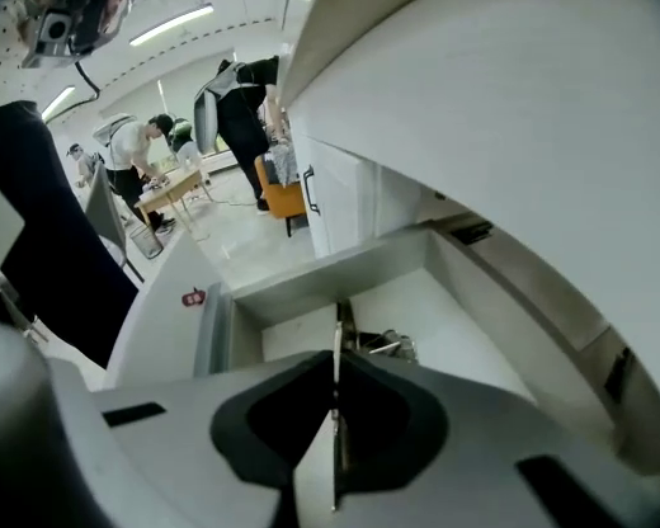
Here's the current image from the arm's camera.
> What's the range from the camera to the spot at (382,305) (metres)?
approximately 0.197 m
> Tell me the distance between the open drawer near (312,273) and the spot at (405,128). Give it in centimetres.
approximately 13.5 cm
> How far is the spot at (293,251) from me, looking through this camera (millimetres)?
approximately 1173 mm
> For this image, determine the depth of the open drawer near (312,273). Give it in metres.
approximately 0.177 m
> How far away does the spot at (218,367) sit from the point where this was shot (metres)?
approximately 0.114 m
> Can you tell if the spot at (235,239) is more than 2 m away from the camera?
no
